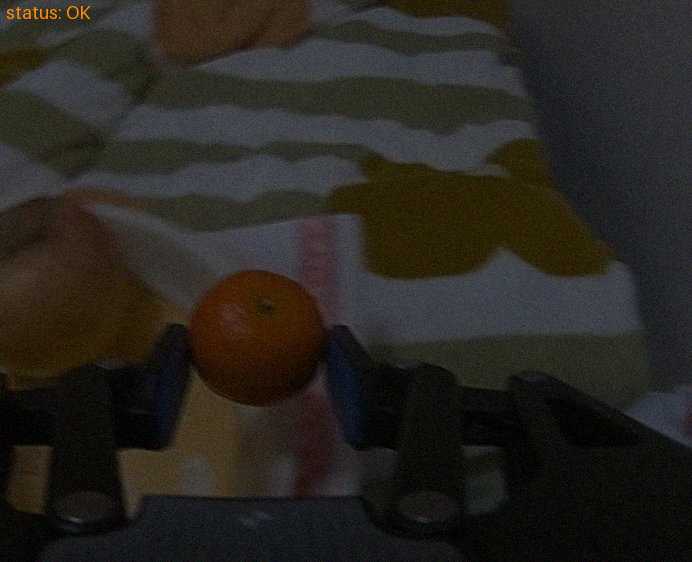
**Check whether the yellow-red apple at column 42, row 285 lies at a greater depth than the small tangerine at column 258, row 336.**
yes

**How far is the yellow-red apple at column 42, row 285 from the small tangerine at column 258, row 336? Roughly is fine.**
My estimate is 10 cm.

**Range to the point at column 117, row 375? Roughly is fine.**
That's 10 cm.

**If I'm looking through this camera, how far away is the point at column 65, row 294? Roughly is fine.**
I'd estimate 18 cm.

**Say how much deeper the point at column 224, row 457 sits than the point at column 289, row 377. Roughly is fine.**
Roughly 8 cm farther from the camera.

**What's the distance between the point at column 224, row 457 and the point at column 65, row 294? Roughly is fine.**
roughly 8 cm

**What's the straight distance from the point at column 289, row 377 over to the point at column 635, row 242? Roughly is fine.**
Best guess: 70 cm.

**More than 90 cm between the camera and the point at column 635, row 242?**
no

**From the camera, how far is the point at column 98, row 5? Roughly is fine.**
I'd estimate 72 cm.

